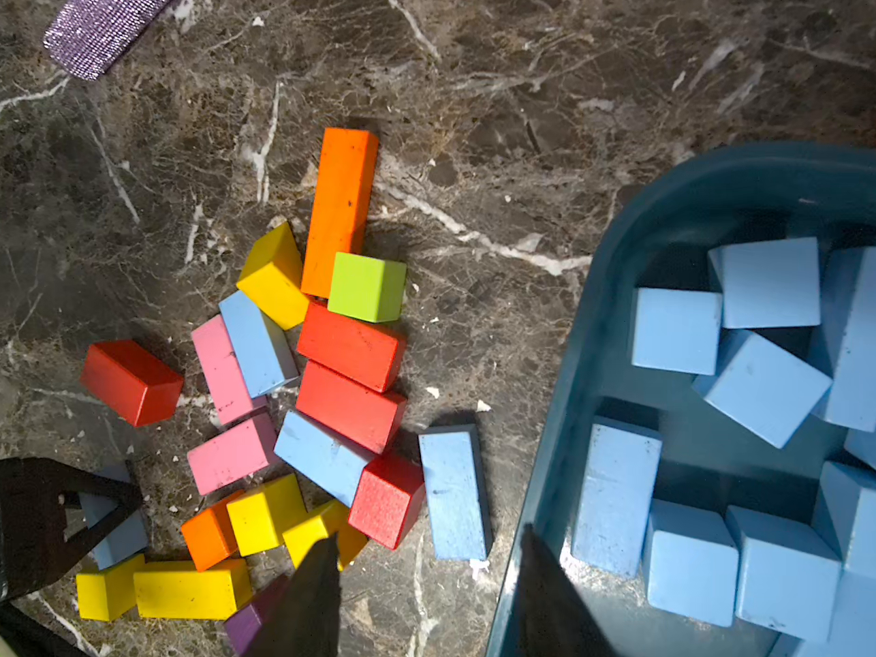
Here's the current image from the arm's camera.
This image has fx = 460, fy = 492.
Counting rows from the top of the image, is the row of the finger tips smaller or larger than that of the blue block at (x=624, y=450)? Larger
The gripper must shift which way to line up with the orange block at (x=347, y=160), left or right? Left
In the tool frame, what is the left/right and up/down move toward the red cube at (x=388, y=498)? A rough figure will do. 2 centimeters to the left and 10 centimeters down
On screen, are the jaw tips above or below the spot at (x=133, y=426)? Below
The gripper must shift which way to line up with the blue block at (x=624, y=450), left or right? Right
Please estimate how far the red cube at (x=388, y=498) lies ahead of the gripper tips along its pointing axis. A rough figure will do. 10 centimeters
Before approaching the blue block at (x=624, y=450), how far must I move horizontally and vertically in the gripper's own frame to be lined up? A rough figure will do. 9 centimeters to the right and 6 centimeters down
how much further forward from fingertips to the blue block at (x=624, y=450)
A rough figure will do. 9 centimeters
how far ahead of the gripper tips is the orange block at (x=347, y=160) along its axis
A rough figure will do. 20 centimeters
